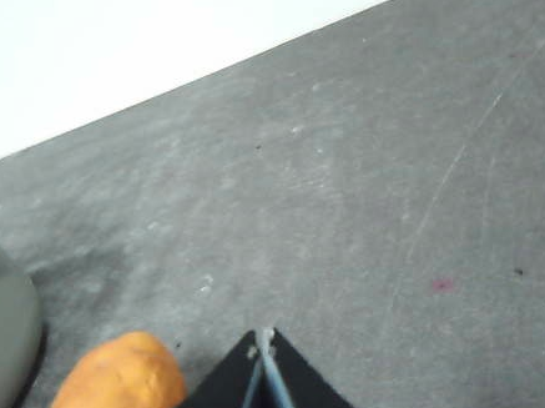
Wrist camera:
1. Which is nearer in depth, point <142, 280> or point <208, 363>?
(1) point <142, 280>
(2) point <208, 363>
2
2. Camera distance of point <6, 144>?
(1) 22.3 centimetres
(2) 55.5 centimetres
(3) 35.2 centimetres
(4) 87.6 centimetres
4
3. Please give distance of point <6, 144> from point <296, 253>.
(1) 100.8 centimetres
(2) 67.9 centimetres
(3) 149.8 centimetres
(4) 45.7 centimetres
2
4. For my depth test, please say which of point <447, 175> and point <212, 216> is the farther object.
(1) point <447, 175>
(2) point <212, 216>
2
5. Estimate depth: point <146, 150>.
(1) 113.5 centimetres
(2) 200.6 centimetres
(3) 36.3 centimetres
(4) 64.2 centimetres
4
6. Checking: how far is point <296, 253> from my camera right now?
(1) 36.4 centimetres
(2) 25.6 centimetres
1
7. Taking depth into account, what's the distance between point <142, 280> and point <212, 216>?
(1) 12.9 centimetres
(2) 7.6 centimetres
2
